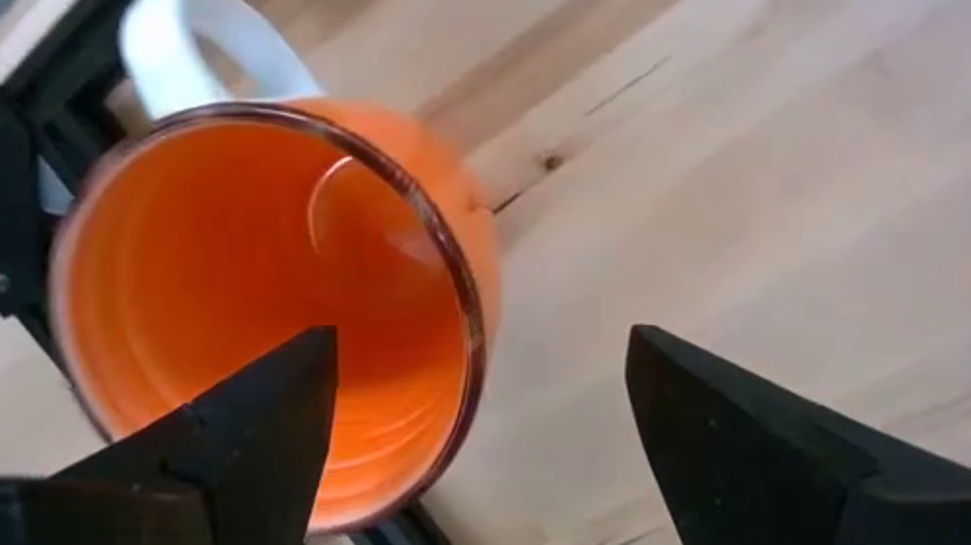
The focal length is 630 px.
Input: If the image were rotated by two quarter turns, would the white handle sit on the right or left?
Output: right
Input: To tow the orange mug further from the centre of the photo, which side of it should the rope be tied to, left or right?
Output: left
Input: Which side of the image, right or left, is nearer to the orange mug?
Output: left
Input: Suppose a cable pulls the orange mug and the white handle toward the lens at the same speed. Does the white handle arrive first?
Output: yes
Input: Which way, right or left, would I slide the gripper in a photo edit to move it toward the white handle?
Output: left
Input: To touch the orange mug, would the camera have to travel farther than the white handle is from it?
Output: yes
